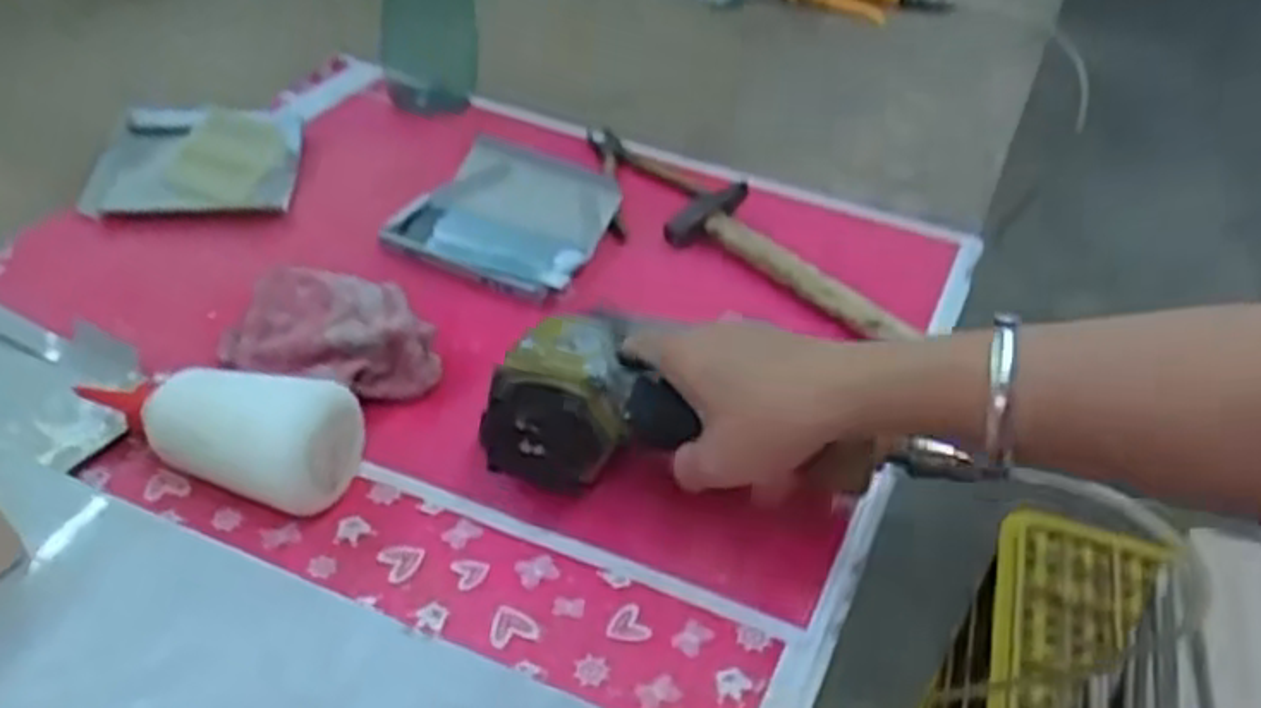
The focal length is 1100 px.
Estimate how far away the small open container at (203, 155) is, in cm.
79.1
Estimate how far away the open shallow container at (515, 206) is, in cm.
75.4
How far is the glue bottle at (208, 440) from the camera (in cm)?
54.9
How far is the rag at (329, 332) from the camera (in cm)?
63.3
